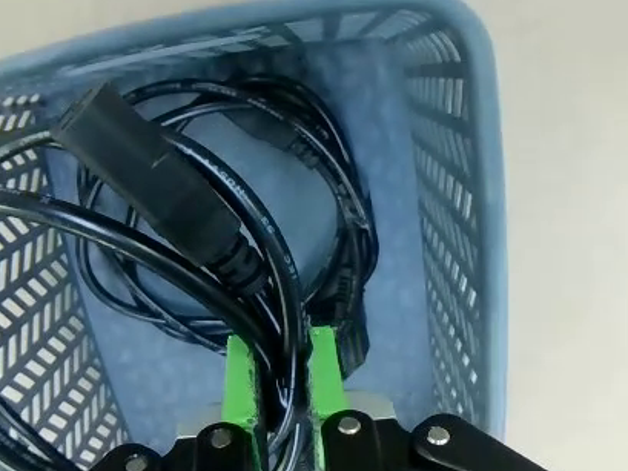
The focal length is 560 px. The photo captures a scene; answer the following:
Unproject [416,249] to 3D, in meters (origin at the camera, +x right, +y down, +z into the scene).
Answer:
(0.056, 0.008, 0.301)

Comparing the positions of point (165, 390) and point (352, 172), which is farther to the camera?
point (165, 390)

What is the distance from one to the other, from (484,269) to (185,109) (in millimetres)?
168

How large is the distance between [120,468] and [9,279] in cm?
18.8

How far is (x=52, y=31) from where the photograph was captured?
0.881 ft

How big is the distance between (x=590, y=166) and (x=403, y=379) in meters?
0.167

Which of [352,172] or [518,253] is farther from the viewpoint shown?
[518,253]

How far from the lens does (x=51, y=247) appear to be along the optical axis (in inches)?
11.23

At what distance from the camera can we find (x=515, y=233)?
11.74 inches

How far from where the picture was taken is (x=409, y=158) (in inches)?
11.17

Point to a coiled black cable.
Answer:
[174,201]

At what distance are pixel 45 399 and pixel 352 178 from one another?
0.195 meters

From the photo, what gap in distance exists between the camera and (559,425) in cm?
34.2

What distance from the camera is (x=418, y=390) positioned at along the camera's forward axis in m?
0.331

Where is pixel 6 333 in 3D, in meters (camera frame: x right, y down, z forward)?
(-0.146, 0.047, 0.236)

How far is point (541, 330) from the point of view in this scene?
0.318 meters

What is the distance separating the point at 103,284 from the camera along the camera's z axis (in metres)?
0.302

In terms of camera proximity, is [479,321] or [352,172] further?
[352,172]
